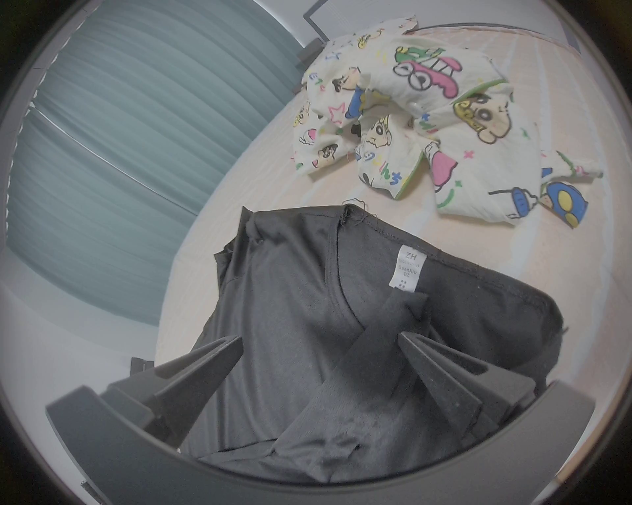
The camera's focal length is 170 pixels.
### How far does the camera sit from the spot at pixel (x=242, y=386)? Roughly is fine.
6 inches.

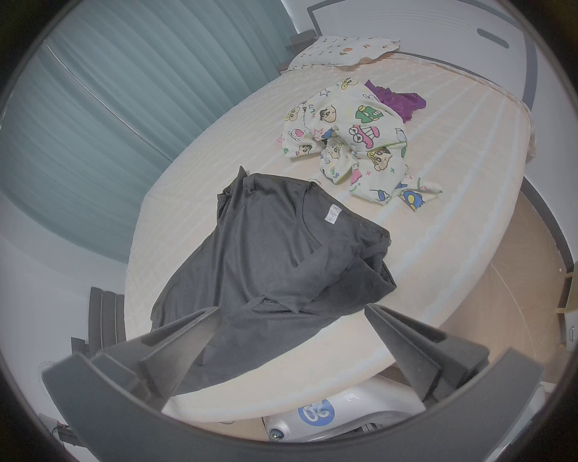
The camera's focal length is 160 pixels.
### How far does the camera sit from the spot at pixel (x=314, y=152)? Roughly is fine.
13 inches.

